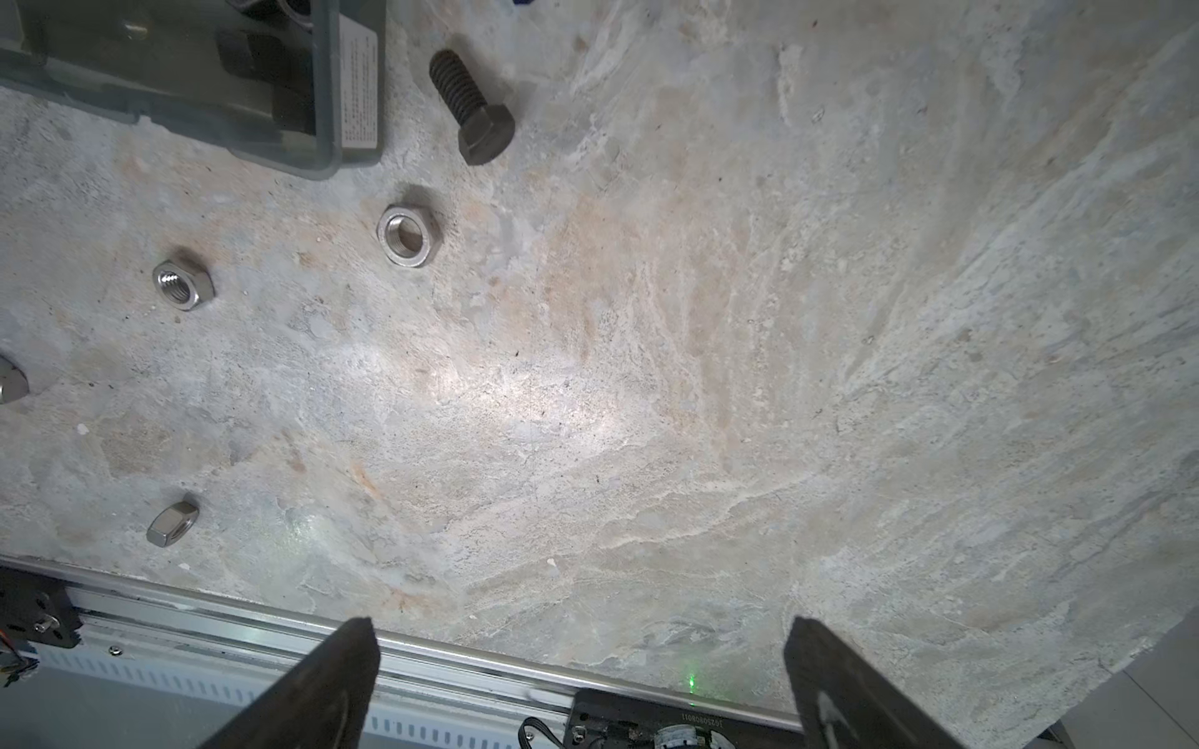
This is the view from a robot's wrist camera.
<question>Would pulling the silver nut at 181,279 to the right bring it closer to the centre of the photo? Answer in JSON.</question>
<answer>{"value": "yes"}</answer>
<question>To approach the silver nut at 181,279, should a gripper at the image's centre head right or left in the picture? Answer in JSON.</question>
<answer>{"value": "left"}</answer>
